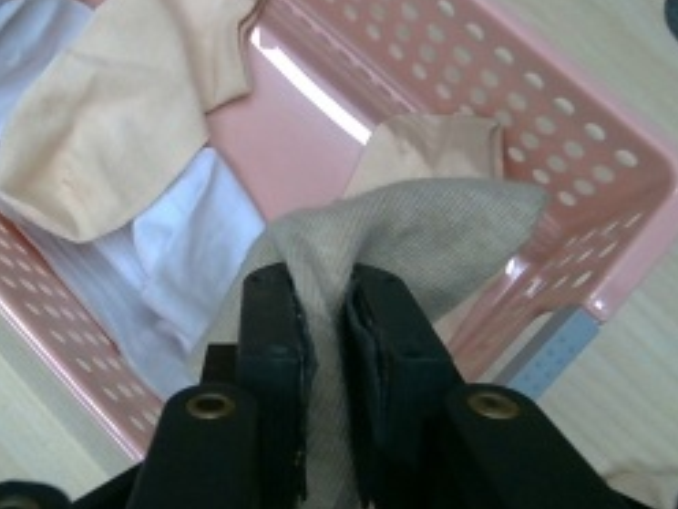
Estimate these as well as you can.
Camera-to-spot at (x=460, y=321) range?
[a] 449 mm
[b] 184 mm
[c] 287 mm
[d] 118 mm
[c]
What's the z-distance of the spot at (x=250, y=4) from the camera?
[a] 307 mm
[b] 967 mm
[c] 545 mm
[a]
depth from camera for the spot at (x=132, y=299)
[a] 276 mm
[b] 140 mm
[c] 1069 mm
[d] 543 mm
[a]
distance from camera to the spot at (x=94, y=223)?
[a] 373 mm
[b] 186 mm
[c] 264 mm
[c]
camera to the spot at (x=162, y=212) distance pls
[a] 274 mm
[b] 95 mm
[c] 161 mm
[a]
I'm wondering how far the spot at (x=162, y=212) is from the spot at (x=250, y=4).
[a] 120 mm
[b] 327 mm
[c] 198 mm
[a]
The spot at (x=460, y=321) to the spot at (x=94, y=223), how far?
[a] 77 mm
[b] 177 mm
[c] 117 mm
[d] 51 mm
[b]
